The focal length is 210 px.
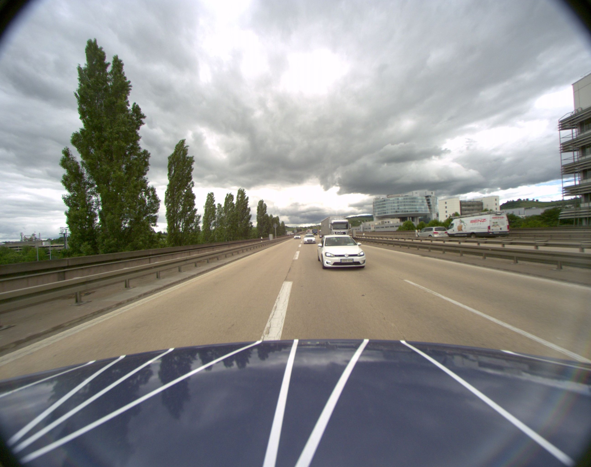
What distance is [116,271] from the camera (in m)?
6.93

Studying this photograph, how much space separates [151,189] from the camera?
21446mm

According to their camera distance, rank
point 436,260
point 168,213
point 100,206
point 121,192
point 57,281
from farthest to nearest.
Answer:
point 168,213 → point 100,206 → point 121,192 → point 436,260 → point 57,281

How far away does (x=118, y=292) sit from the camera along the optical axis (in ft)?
20.9

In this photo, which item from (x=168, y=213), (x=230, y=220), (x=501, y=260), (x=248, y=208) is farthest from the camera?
(x=248, y=208)

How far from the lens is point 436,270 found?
8.49 m

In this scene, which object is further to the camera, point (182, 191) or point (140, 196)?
point (182, 191)

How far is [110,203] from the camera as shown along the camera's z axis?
686 inches

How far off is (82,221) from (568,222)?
7977cm

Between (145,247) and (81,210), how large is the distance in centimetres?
517

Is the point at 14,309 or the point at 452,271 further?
the point at 452,271

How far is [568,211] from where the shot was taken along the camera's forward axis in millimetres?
39075

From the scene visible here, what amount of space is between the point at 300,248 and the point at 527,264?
1653cm

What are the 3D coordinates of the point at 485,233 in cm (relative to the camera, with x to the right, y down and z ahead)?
(1965, -27, 2156)

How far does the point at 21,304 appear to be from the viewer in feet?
11.9

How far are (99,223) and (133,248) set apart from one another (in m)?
5.94

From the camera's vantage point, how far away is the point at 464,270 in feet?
27.0

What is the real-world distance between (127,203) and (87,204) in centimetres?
477

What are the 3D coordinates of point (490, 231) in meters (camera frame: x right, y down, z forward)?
(19.55, -0.45, 20.97)

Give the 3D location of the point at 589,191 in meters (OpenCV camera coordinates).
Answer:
(50.87, -7.75, 36.02)

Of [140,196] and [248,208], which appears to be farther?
[248,208]

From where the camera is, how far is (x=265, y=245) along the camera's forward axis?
93.5 feet

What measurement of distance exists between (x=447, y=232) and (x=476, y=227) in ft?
11.6
